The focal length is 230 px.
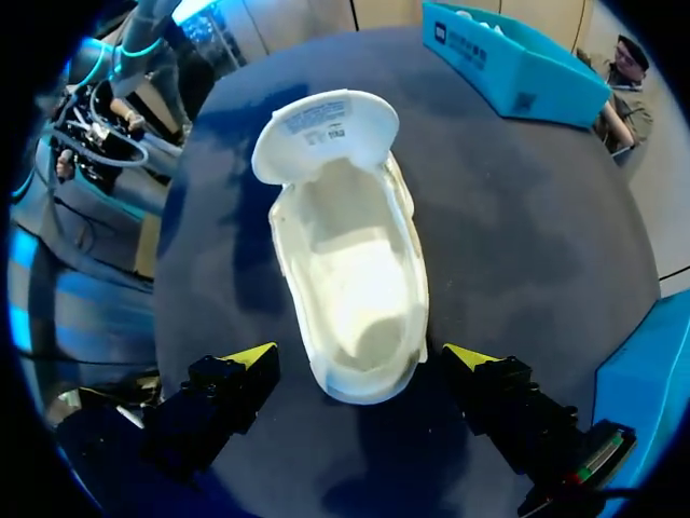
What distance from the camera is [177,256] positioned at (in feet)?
0.91

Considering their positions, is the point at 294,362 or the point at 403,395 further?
the point at 294,362

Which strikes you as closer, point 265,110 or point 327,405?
point 327,405

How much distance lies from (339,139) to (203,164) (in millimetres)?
384

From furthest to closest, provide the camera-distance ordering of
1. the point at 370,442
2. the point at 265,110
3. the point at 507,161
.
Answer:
1. the point at 265,110
2. the point at 507,161
3. the point at 370,442

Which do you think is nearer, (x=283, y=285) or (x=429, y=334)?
(x=429, y=334)

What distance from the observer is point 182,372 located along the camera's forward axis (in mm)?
228

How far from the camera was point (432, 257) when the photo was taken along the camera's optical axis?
0.22m

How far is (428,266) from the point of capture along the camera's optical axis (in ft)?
0.73

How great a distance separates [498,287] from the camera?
0.20 meters

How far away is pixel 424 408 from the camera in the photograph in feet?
0.61

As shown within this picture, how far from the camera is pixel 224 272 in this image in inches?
10.02

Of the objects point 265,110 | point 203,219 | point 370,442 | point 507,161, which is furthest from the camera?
point 265,110

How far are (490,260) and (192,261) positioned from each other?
389mm

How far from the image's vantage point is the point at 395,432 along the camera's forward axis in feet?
0.60

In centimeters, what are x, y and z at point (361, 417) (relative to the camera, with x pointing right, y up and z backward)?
(0.2, -15.2, -19.1)

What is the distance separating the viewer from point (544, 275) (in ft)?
0.65

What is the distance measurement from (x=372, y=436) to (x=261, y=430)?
131 millimetres

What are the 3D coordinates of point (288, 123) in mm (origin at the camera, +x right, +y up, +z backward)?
(-33, 65, -86)

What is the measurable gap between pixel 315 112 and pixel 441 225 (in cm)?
18.3

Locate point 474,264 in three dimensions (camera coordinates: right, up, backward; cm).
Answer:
(11.9, 0.1, -21.4)

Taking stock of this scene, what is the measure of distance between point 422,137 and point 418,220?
13.1 centimetres

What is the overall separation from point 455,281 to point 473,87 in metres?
0.38
